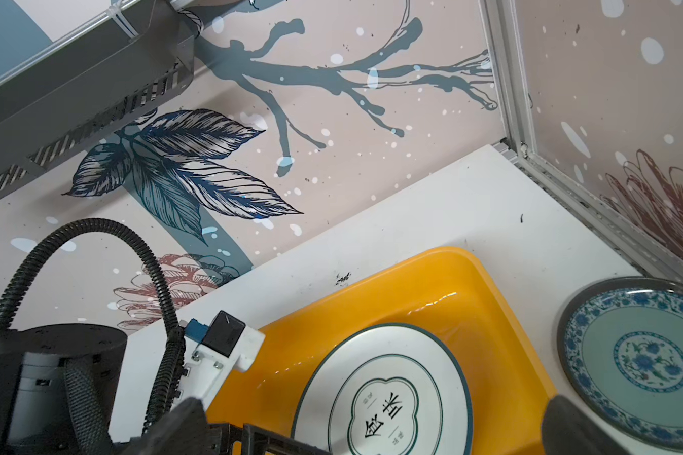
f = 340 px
how much distance between gripper fingers and the blue-green patterned plate @ (x=664, y=367)

About 34.0cm straight-line.

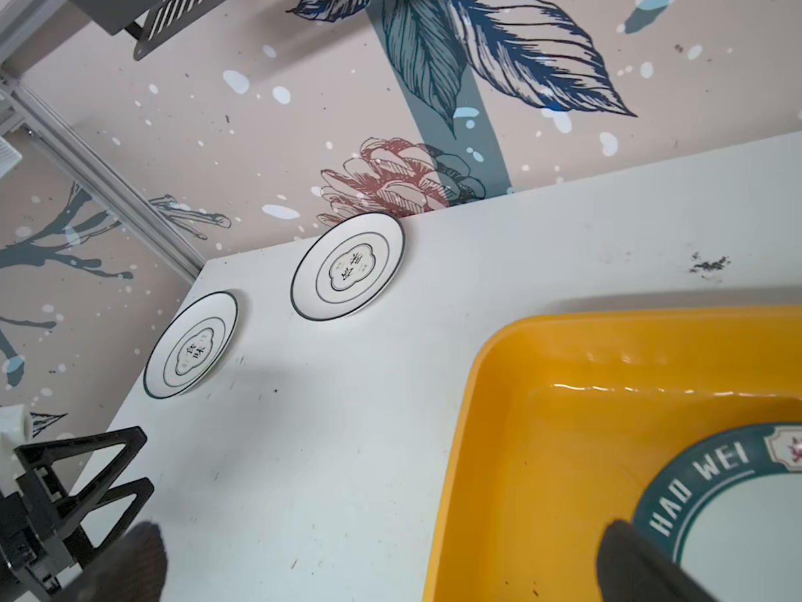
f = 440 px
how much distance between gripper fingers and the yellow plastic bin @ (x=503, y=448)

About 28.1cm straight-line.

